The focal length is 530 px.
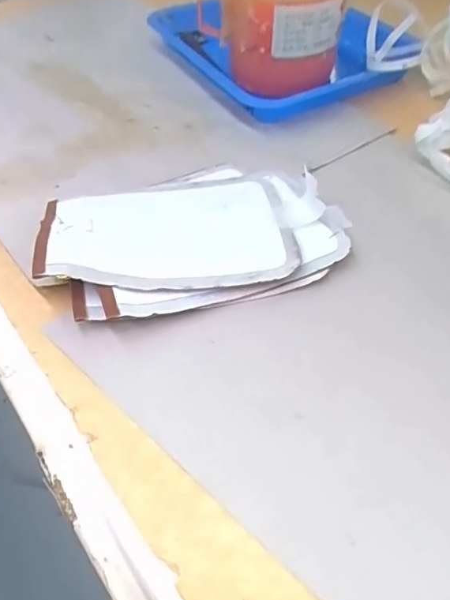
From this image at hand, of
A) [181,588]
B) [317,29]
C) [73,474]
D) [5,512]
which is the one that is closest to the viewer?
[181,588]

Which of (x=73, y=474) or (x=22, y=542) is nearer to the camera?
(x=73, y=474)

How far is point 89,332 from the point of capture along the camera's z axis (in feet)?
1.14

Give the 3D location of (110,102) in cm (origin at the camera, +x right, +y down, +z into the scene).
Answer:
(-12.2, -20.7, 57.2)

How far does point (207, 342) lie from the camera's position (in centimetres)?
34.1

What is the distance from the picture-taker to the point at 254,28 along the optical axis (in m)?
0.52

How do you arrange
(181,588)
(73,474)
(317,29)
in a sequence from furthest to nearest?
1. (317,29)
2. (73,474)
3. (181,588)

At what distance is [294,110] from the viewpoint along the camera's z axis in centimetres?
53.2

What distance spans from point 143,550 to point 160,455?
2.11 inches

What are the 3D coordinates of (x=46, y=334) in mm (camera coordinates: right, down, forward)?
(-122, 24, 352)

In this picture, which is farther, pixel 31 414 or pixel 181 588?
pixel 31 414

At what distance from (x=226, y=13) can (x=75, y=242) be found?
0.29 metres

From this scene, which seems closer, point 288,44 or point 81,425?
point 81,425

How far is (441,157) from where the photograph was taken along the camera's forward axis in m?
0.43

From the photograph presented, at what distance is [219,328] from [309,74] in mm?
332

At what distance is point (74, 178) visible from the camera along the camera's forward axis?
1.578ft

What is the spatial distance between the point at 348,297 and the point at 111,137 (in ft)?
0.98

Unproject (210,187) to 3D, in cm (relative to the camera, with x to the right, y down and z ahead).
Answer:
(-1.3, -9.4, 45.5)

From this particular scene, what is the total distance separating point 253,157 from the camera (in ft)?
1.88

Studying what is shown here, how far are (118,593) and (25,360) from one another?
154 mm

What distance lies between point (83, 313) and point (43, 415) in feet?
0.24

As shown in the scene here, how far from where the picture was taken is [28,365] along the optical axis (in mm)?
330

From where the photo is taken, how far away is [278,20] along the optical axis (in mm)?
496
